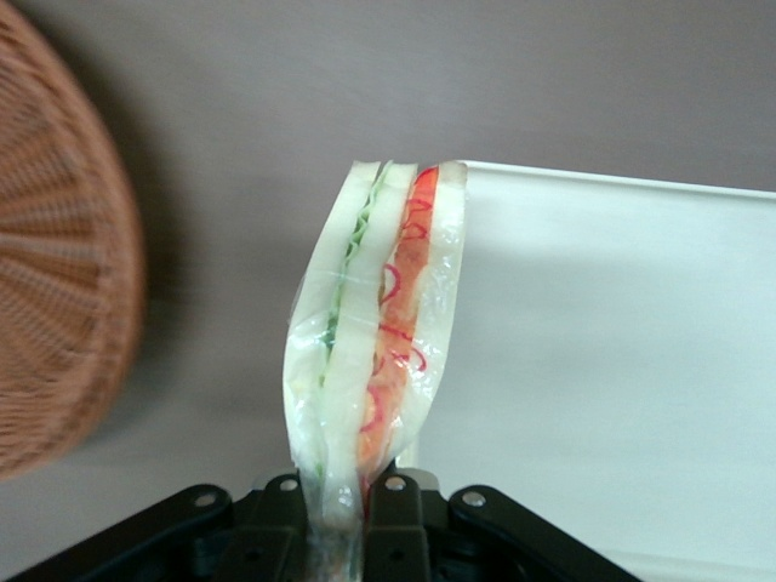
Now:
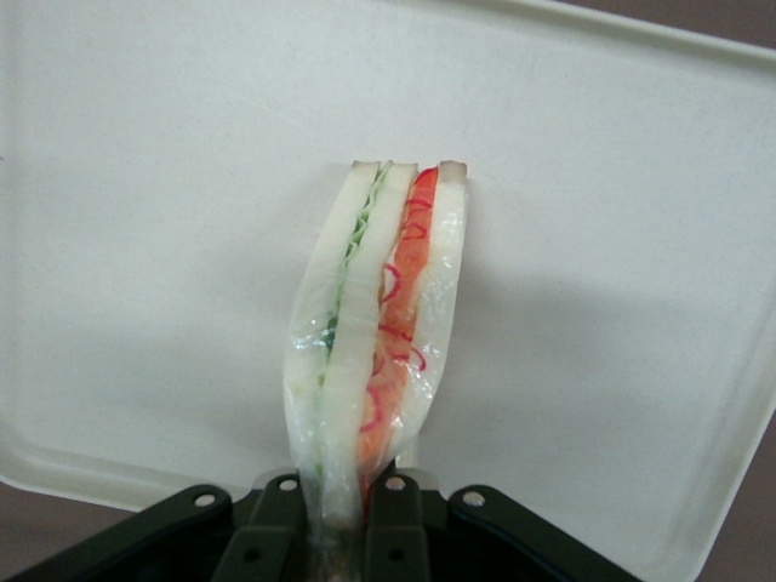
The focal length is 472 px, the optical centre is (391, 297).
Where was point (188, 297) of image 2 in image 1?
[541, 412]
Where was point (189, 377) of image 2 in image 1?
[536, 469]
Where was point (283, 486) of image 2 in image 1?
on the gripper
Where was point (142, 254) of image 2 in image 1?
[508, 385]
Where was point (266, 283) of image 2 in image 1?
[602, 398]
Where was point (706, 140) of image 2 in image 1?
out of view
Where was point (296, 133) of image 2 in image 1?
[633, 293]
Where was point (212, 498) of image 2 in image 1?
on the gripper
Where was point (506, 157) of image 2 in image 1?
out of view
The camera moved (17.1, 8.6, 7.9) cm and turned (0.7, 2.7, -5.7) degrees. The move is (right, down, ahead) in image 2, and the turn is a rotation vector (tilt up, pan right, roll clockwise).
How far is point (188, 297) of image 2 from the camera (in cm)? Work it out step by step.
In image 1: (541, 412)
Lens distortion: small
With the camera's turn undone = (541, 412) rotated by (-0.7, -2.7, 5.7) degrees = (505, 430)
Shift in x = 505 - 188 = 317 px
Pixels from centre = 505 - 391 = 114 px
Depth = (focal length × move right - pixels from centre × move ahead) / shift = (472 × 17.1 - 114 × 7.9) / 317 = (8071.2 - 900.6) / 317 = 7170.6 / 317 = 22.6 cm
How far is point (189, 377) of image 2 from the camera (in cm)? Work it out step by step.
In image 1: (536, 469)
Lens distortion: small
With the camera's turn undone = (536, 469) rotated by (-0.7, -2.7, 5.7) degrees = (495, 486)
Shift in x = 495 - 189 = 306 px
Pixels from centre = 495 - 391 = 104 px
Depth = (focal length × move right - pixels from centre × move ahead) / shift = (472 × 17.1 - 104 × 7.9) / 306 = (8071.2 - 821.6) / 306 = 7249.6 / 306 = 23.7 cm
